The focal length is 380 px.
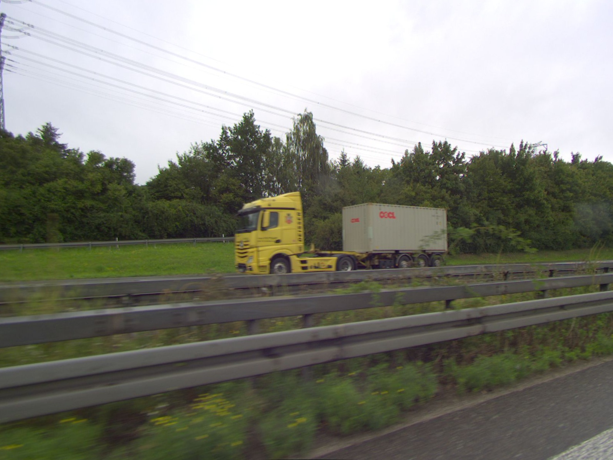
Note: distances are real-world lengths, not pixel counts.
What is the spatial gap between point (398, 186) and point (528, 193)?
1546cm

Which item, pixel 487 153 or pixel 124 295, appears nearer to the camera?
pixel 124 295

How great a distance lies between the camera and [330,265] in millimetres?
18755

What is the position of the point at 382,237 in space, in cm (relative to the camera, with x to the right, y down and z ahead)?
(428, 41, 2107)

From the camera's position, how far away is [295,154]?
61.0 m

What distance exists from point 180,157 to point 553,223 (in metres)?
48.3

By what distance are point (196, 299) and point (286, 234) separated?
12.9 m

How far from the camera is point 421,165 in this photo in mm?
42748

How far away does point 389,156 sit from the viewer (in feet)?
153

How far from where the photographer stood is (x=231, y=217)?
46.6 metres

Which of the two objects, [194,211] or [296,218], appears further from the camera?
[194,211]

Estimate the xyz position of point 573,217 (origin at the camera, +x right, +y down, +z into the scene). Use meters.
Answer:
(36.22, -1.63, 50.83)

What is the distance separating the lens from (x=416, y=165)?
4364 centimetres

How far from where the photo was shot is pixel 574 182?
5234 cm

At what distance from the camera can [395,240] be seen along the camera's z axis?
20.9m

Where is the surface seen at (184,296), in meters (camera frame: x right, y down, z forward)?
(-1.48, 0.77, 4.56)

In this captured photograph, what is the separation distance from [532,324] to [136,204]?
135 feet

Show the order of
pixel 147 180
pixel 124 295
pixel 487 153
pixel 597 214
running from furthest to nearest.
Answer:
pixel 597 214 > pixel 487 153 > pixel 147 180 > pixel 124 295

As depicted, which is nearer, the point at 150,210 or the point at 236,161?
the point at 150,210

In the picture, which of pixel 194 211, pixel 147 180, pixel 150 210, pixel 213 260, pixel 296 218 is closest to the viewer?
pixel 296 218

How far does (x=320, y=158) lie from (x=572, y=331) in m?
50.5

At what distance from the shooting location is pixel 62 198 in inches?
1400

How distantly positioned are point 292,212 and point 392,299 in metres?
13.8
